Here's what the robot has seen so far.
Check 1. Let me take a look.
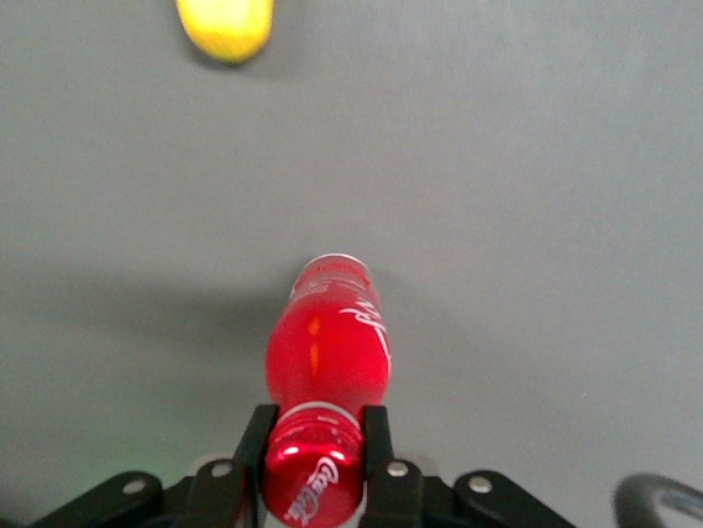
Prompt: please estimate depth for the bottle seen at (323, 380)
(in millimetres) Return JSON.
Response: {"answer_mm": 135}

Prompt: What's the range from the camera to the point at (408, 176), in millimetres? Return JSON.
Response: {"answer_mm": 314}

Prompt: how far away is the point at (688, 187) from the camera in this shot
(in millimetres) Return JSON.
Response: {"answer_mm": 330}

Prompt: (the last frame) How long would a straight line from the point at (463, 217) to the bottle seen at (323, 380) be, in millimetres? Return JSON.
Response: {"answer_mm": 217}

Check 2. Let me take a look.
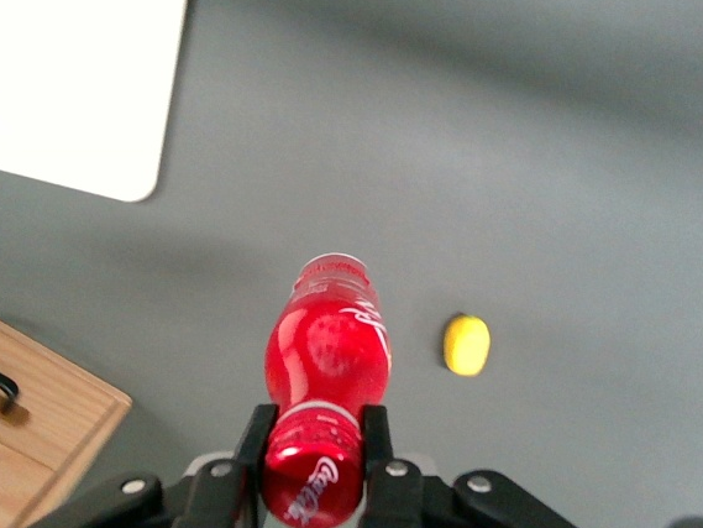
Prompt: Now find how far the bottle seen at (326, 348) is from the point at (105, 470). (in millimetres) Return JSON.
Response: {"answer_mm": 666}

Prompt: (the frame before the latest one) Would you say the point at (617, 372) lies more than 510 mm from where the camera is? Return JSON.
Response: {"answer": false}

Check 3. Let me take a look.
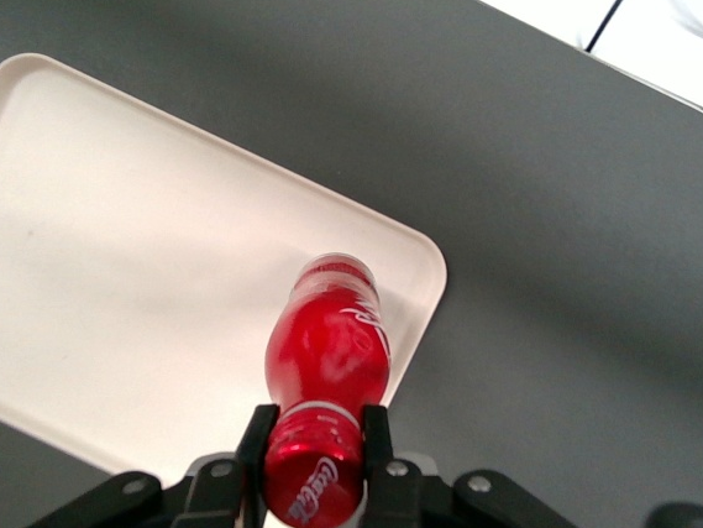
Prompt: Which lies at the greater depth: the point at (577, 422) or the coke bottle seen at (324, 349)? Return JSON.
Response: {"answer": "point at (577, 422)"}

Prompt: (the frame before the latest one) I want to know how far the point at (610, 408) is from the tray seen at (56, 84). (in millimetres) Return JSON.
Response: {"answer_mm": 840}

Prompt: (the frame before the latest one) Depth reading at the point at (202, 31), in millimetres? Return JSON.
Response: {"answer_mm": 524}

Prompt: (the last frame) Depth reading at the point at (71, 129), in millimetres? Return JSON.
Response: {"answer_mm": 360}

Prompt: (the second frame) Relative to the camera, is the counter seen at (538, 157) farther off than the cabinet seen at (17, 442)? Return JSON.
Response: {"answer": true}

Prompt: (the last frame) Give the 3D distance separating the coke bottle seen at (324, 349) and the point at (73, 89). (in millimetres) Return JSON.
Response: {"answer_mm": 335}

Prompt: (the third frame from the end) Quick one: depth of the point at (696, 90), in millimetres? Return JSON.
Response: {"answer_mm": 314}

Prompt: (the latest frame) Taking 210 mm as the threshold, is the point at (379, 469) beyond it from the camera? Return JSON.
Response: {"answer": false}

